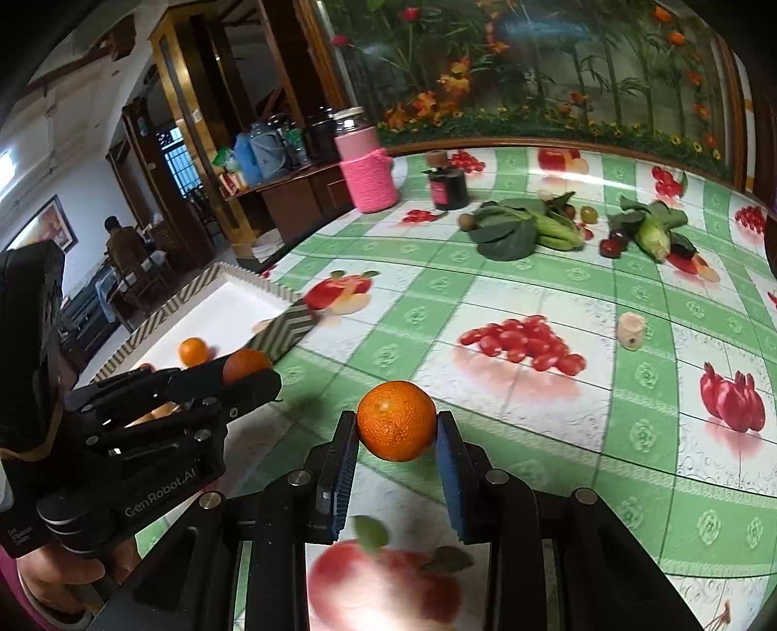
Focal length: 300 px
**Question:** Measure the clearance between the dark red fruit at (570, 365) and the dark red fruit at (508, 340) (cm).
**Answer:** 3

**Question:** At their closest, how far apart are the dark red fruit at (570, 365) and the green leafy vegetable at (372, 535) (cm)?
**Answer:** 15

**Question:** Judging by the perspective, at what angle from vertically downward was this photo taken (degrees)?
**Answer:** 52

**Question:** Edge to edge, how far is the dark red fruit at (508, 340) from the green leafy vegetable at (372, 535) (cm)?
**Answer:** 14

